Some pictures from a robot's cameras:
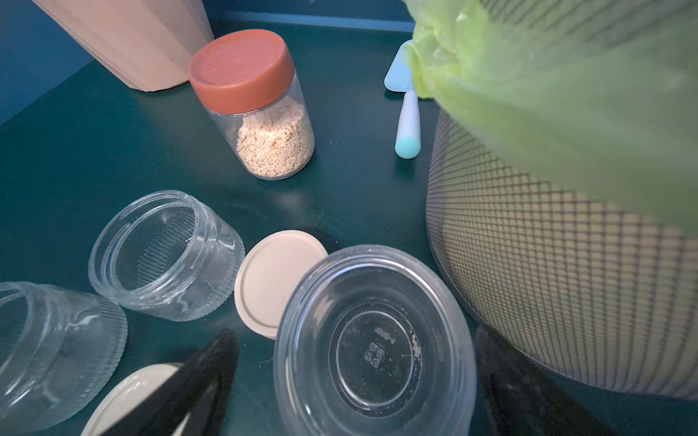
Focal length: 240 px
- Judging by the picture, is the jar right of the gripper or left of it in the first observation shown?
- left
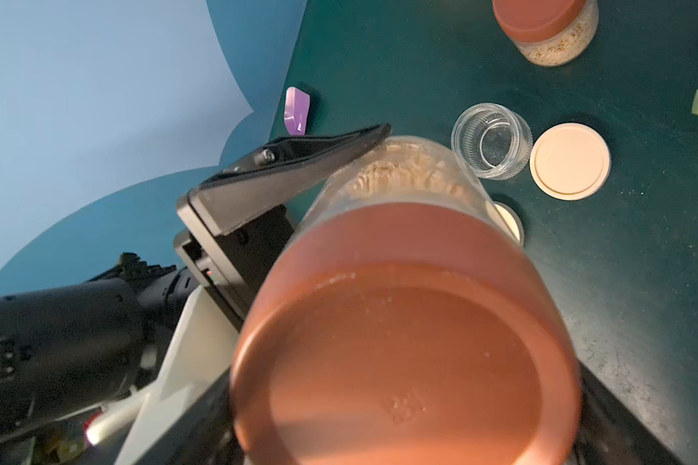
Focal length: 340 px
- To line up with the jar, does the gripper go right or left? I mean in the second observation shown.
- right
